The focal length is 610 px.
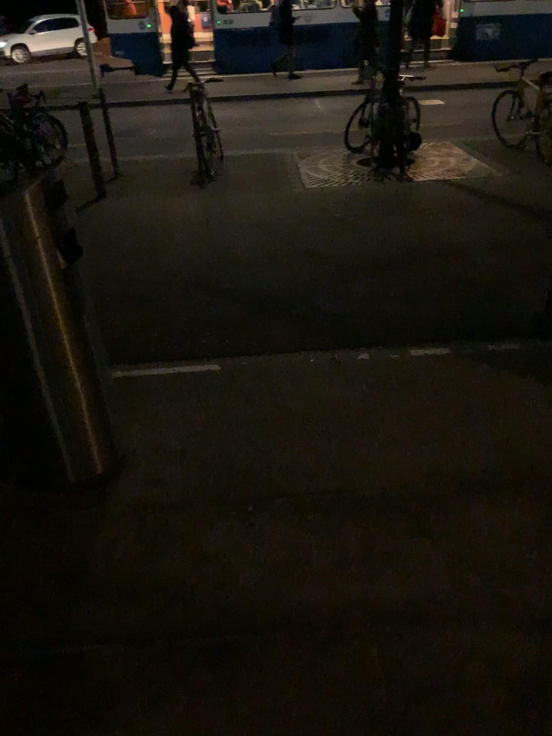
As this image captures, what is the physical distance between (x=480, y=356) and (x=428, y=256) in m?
1.79

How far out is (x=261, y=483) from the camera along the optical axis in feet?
6.86

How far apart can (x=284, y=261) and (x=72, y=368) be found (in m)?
2.69

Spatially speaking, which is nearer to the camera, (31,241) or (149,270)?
(31,241)

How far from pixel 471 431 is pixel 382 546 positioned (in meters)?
0.68

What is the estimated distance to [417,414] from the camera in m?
2.39

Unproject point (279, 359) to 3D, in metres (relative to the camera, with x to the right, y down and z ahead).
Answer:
(0.02, 0.00, 2.83)

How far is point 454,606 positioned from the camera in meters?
1.63

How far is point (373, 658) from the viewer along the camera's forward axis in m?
1.52

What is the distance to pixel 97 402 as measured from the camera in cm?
206

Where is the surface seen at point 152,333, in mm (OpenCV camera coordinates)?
(-708, -153, 3518)

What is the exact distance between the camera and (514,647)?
4.99 feet

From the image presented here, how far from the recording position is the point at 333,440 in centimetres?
228

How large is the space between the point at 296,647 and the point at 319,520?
1.46ft

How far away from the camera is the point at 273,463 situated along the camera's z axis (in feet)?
7.16

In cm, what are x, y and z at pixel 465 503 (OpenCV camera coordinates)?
(61, 46, 195)

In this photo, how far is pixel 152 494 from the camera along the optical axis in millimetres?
2080

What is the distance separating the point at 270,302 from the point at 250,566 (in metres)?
2.26

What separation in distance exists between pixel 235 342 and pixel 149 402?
2.86 ft
